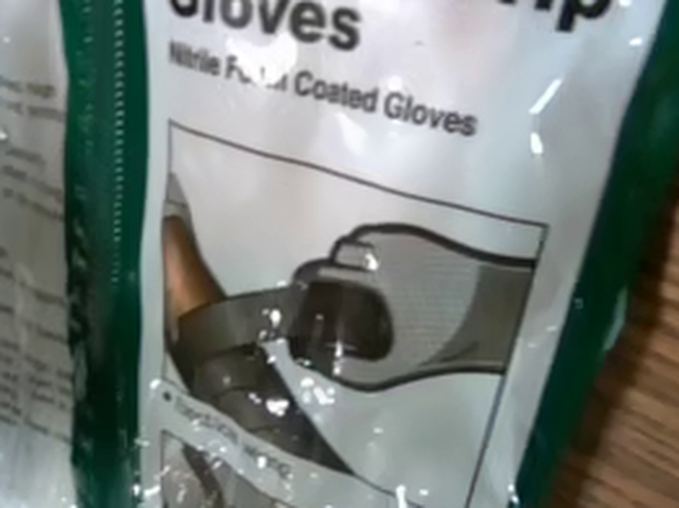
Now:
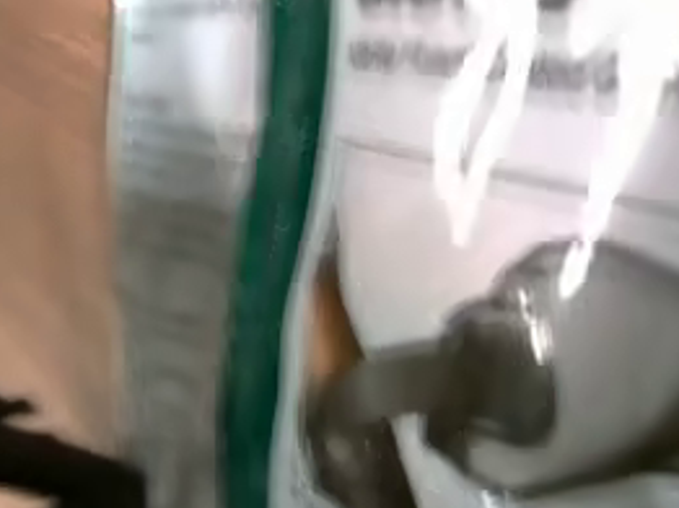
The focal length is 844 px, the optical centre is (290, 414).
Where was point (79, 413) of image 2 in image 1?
out of view
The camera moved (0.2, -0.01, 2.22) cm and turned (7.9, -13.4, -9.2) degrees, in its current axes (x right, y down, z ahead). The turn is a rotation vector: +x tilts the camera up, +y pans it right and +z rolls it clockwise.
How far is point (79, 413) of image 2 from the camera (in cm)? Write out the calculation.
Match in image 1: out of view, so can't triangulate
Depth ~ 20.1 cm
